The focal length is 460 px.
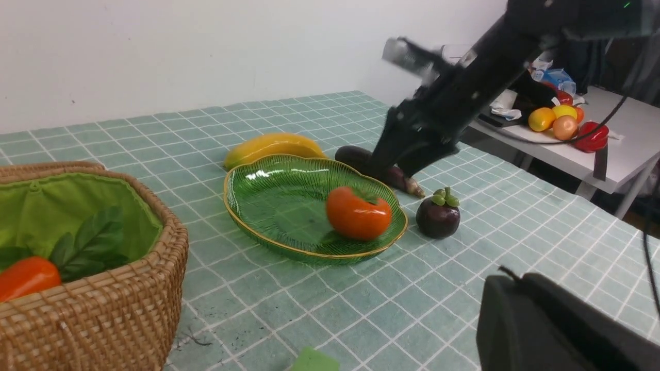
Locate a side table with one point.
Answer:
(619, 155)

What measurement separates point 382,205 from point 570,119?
0.91 m

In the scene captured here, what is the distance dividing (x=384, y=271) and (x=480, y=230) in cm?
24.0

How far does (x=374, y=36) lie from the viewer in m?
1.16

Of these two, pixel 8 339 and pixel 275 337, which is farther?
pixel 275 337

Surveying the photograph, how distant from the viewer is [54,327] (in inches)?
10.98

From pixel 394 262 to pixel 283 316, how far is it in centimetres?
19.3

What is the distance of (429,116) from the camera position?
503 mm

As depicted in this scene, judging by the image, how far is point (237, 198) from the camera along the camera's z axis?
2.131ft

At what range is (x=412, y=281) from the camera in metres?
0.61

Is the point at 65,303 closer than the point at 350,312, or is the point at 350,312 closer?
the point at 65,303

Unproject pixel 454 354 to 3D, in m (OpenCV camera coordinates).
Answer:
(0.132, 0.180, 0.514)

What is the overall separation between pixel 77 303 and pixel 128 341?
0.179 ft

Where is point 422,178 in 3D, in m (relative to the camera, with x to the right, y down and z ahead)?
(0.169, -0.024, 0.890)

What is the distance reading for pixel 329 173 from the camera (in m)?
0.71

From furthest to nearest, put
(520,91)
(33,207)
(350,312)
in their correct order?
(520,91)
(350,312)
(33,207)

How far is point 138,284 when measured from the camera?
31.7cm

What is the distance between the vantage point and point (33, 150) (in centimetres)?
67.4
